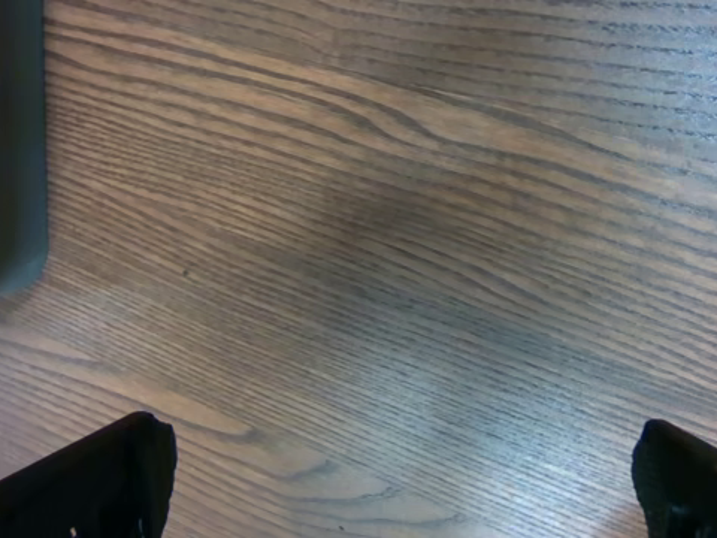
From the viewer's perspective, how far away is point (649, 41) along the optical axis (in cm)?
13.7

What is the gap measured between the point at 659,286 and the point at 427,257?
0.08 metres

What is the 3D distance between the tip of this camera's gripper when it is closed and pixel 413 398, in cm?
10.6

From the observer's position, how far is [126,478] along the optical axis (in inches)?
3.44

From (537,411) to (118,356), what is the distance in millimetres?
202

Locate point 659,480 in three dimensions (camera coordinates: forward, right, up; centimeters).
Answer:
(8.3, 5.4, -3.8)

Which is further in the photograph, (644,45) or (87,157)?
(87,157)

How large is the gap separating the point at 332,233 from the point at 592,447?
12.9 centimetres

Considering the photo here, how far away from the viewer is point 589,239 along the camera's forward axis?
0.16 meters

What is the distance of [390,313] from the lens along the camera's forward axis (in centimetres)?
19.1

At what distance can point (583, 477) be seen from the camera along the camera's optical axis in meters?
0.18

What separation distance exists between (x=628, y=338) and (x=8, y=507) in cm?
16.8

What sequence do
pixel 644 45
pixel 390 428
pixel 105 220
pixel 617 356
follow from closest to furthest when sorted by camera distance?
pixel 644 45
pixel 617 356
pixel 390 428
pixel 105 220

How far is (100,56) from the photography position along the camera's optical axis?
0.21 m

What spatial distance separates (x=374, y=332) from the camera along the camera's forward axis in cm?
19.6

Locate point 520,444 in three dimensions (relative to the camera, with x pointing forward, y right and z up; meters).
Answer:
(0.186, 0.064, -0.069)

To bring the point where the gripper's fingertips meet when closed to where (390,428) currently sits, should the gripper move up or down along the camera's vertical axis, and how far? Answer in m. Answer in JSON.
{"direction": "down", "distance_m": 0.034}

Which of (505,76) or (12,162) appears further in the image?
(12,162)

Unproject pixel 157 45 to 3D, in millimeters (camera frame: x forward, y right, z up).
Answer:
(197, -79, 88)

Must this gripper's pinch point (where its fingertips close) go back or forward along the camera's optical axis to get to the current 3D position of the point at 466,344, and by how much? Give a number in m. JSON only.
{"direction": "forward", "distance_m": 0.088}

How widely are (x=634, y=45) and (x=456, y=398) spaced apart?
0.14 meters

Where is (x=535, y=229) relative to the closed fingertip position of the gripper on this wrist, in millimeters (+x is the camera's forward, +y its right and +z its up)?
(68, 54, 48)

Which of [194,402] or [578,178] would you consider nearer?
[578,178]

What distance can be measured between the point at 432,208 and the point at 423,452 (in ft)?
0.34

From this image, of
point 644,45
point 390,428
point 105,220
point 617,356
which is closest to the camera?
point 644,45

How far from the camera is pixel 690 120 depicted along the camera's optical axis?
0.452ft

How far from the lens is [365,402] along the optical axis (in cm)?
20.7
